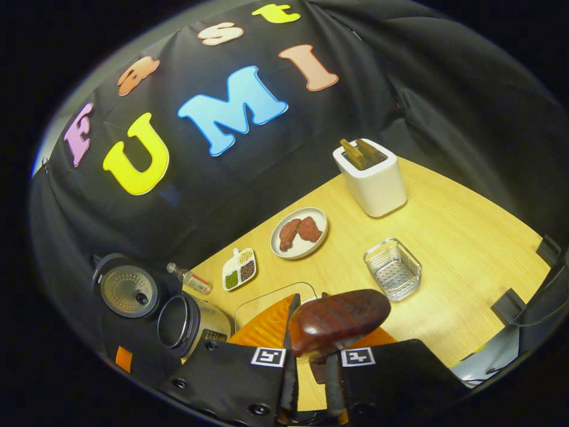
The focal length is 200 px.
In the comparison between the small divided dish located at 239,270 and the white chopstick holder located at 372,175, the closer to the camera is the white chopstick holder.
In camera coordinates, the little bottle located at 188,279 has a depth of 58.6 centimeters.
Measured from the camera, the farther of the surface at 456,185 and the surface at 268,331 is the surface at 456,185.
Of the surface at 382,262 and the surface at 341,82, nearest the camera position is the surface at 382,262.
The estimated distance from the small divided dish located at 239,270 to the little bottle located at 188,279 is 20.0 centimeters.
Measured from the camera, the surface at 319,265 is 46.4 centimeters away.
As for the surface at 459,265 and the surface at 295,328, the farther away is the surface at 459,265.
